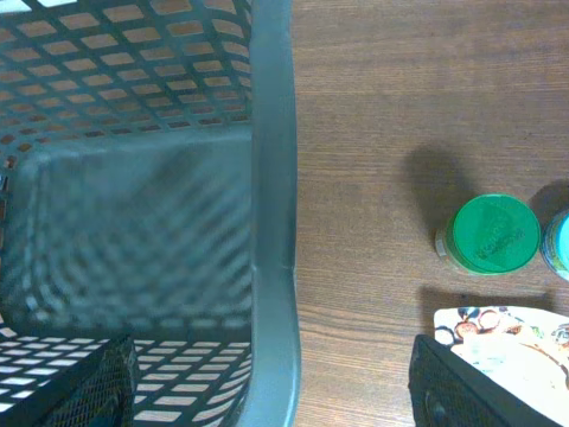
(1) How much distance separates the camera from pixel [484, 254]?
Solution: 315 mm
(2) what depth is pixel [78, 300] at
Solution: 444 mm
(3) Looking at this photo, is pixel [157, 57] or pixel [36, 281] farther from where the picture was taken?
Solution: pixel [36, 281]
(4) Estimate the camera's range to pixel [368, 252].
Solution: 413 mm
(5) Compute the depth of pixel [544, 231] in camera coordinates.
Solution: 384 mm
(6) How much is the distance from pixel [187, 178] to pixel [78, 300]?
Solution: 193 mm
(7) Now find how far pixel [368, 252] is from pixel [36, 281].
Solution: 396 mm
(8) Give me the range from the camera to pixel [187, 178].
Solution: 442 mm
